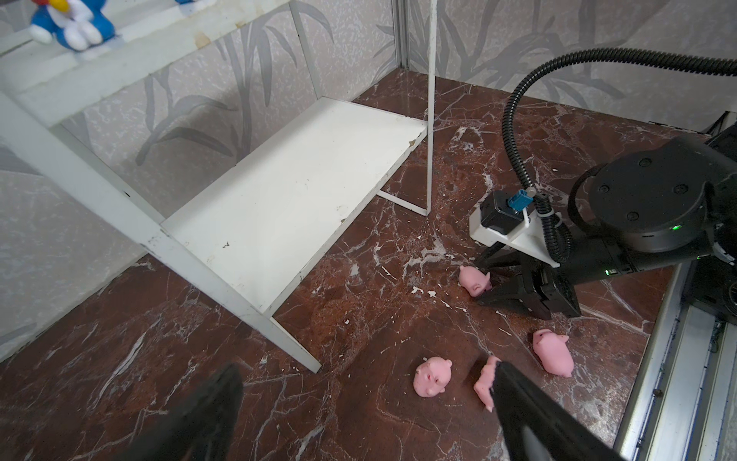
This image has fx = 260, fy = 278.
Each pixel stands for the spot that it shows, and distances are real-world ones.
the point at (68,47) to the point at (657,127) straight line: 76.4 cm
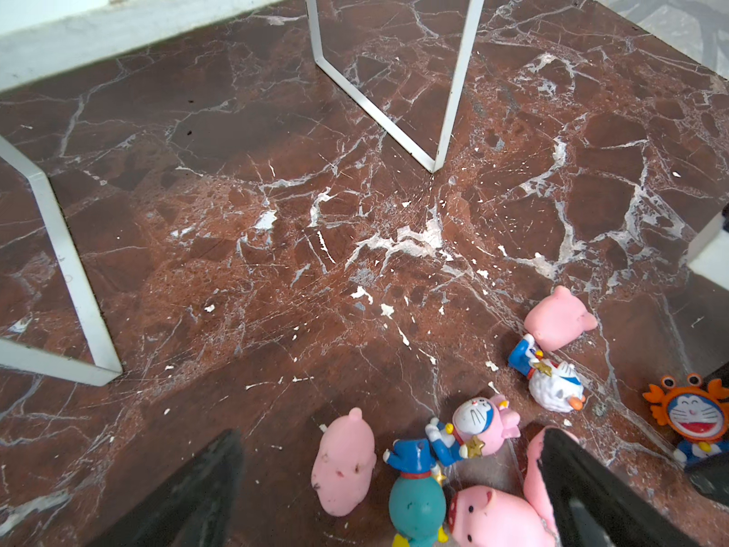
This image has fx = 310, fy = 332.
the point at (720,164) to the point at (593,477) straight line: 40.5 cm
